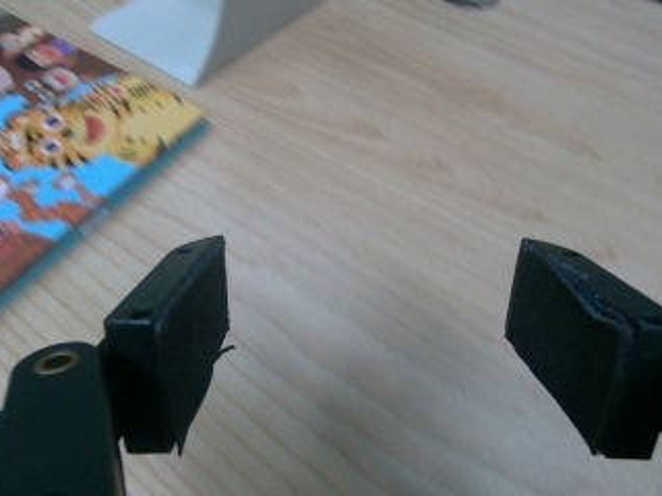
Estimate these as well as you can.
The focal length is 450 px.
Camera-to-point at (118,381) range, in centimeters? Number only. 6.7
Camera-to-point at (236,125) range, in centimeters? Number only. 21.6
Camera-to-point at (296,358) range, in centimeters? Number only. 15.7
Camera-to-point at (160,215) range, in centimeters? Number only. 18.4
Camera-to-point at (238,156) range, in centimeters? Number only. 20.6
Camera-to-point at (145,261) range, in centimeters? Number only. 17.2
